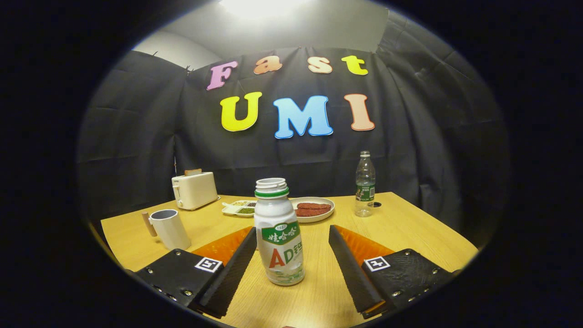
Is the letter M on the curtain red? Blue
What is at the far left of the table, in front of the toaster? A white mug
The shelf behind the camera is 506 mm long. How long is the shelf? 506 mm
Find the depth of the bottle near (278, 232). ~14.1cm
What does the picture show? A gripper's two jaws reach toward a white bottle on a wooden table with a mug, a toaster, plates of food and a clear bottle, in front of a black curtain with colorful letters.
